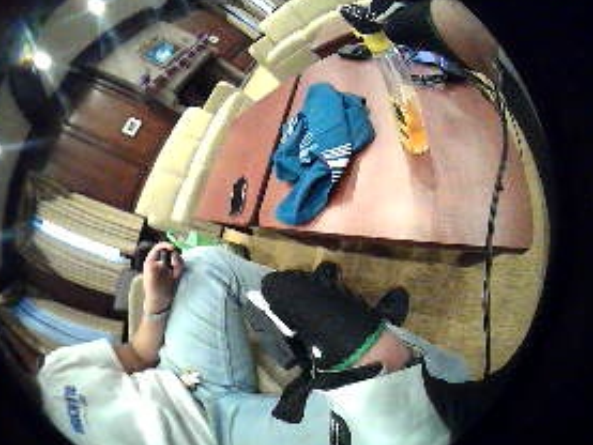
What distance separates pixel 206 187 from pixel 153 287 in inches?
30.15

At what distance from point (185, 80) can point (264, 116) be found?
3.188 metres

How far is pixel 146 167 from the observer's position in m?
2.076

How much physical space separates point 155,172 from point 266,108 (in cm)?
149.7

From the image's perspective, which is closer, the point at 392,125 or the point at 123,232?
the point at 392,125

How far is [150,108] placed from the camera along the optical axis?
189.4 cm

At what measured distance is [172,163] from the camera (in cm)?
143.3

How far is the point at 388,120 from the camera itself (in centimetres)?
29.7

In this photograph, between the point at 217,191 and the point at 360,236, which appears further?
the point at 217,191

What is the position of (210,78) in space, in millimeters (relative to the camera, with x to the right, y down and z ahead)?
(-1697, -3097, 2439)

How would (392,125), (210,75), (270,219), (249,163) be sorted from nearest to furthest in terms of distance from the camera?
1. (392,125)
2. (270,219)
3. (249,163)
4. (210,75)

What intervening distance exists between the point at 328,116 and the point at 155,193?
5.992 feet

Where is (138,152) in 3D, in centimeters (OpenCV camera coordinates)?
(-272.0, -123.3, 192.3)

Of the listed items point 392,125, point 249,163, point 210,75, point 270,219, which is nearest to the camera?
point 392,125

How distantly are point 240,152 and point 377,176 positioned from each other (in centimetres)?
61.8

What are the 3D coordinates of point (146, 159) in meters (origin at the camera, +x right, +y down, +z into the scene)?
(-2.592, -1.124, 2.051)

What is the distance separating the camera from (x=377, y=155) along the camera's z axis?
11.82 inches

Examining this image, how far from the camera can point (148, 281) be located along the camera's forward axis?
0.247 m

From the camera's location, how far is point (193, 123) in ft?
5.121

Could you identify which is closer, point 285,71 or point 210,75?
point 285,71

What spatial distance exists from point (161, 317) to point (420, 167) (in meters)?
0.588

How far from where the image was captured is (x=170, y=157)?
4.648 ft

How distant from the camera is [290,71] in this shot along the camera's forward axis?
1.462 m
